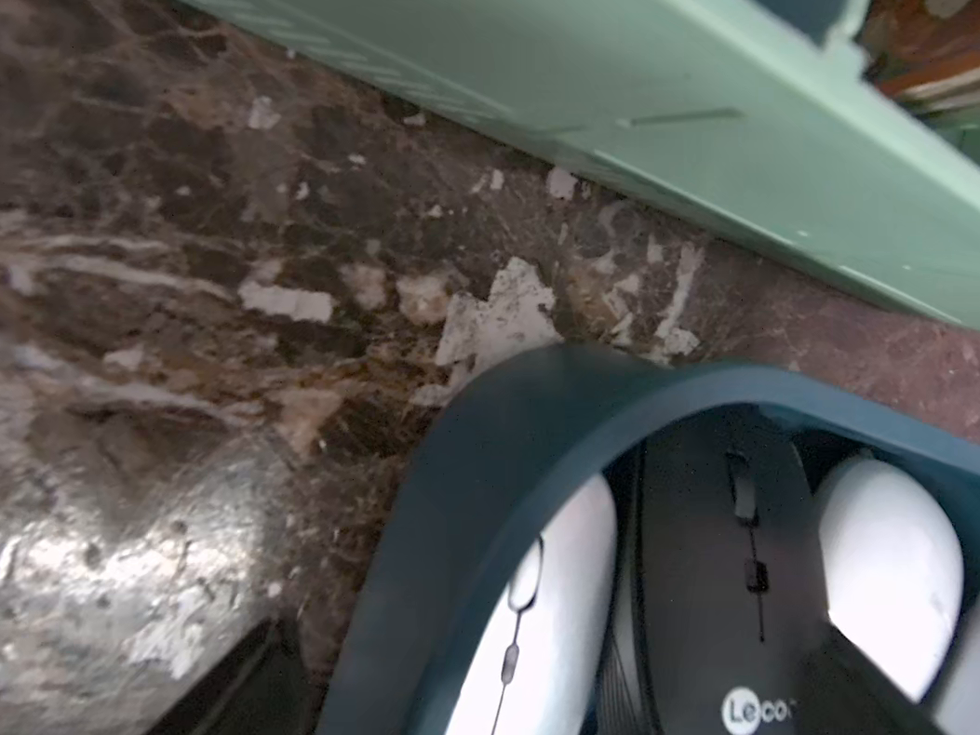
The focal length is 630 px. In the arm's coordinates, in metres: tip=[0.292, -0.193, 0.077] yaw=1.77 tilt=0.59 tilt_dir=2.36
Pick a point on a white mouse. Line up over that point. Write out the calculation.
White mouse: pixel (530, 677)
Going straight down, the gripper lands at: (416, 490)
Offset right in the image ≈ 0.017 m
Offset up in the image ≈ -0.035 m
Image right, in the arm's axes = (cos(yaw), sin(yaw)) = (cos(1.77), sin(1.77)) = (-0.198, 0.980)
Image up, in the arm's axes = (-sin(yaw), cos(yaw)) = (-0.980, -0.198)
Move = offset right × image right + offset up × image up = 0.017 × (-0.198, 0.980) + (-0.035) × (-0.980, -0.198) = (0.031, 0.024) m
New position = tip + move = (0.292, -0.193) + (0.031, 0.024) = (0.323, -0.169) m
Length of the move = √(0.031² + 0.024²) = 0.039 m
Lined up already (within 0.02 m)? 0.039 ≥ 0.02, so no
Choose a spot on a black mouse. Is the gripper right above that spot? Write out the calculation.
Black mouse: pixel (717, 622)
Going straight down, the gripper lands at: (416, 490)
Offset right in the image ≈ 0.058 m
Offset up in the image ≈ -0.027 m
Image right, in the arm's axes = (cos(yaw), sin(yaw)) = (cos(1.77), sin(1.77)) = (-0.198, 0.980)
Image up, in the arm's axes = (-sin(yaw), cos(yaw)) = (-0.980, -0.198)
Move = offset right × image right + offset up × image up = 0.058 × (-0.198, 0.980) + (-0.027) × (-0.980, -0.198) = (0.015, 0.062) m
New position = tip + move = (0.292, -0.193) + (0.015, 0.062) = (0.307, -0.131) m
Length of the move = √(0.015² + 0.062²) = 0.064 m
Lined up (within 0.02 m)? 0.064 ≥ 0.02, so no
